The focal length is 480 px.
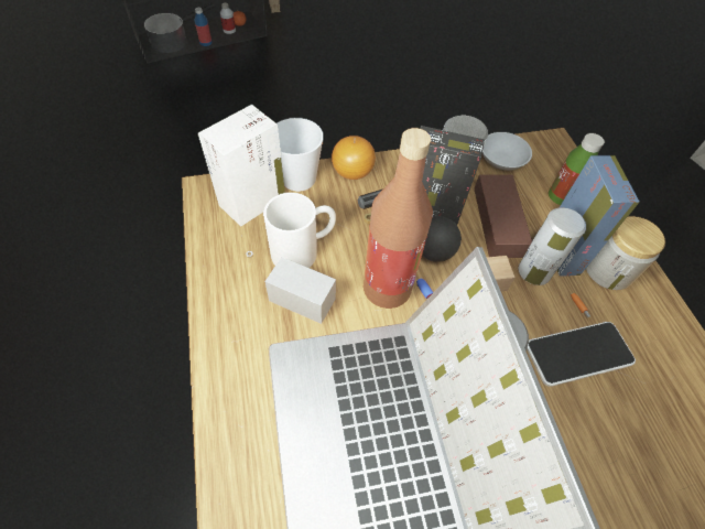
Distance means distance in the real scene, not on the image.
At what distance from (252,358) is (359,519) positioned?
25.1 centimetres

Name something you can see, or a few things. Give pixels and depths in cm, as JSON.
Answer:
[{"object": "mug", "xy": [293, 218], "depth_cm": 75.9}, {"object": "cup", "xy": [299, 142], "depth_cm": 85.0}, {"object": "block", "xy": [301, 290], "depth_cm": 67.6}, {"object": "bowl", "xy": [507, 151], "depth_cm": 92.8}]

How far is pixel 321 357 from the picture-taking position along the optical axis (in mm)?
669

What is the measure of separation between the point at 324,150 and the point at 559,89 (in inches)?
45.33

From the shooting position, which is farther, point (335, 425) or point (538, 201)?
point (538, 201)

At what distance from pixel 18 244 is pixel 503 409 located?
1.705 metres

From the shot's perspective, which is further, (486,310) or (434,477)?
(434,477)

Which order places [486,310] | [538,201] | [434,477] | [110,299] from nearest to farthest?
[486,310] < [434,477] < [538,201] < [110,299]

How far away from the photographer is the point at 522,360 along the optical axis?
49.2 centimetres

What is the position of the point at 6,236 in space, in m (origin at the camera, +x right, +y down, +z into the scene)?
(-1.174, -0.095, 1.626)

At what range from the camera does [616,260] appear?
2.336 feet

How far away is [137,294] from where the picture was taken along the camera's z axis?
1.522 metres

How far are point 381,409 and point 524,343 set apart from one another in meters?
0.220

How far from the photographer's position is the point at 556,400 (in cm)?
66.0

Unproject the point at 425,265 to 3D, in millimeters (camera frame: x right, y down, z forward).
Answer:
(119, 1, 777)

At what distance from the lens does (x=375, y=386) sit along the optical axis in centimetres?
64.8

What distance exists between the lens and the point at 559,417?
0.648m

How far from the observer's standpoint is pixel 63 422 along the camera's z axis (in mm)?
1295
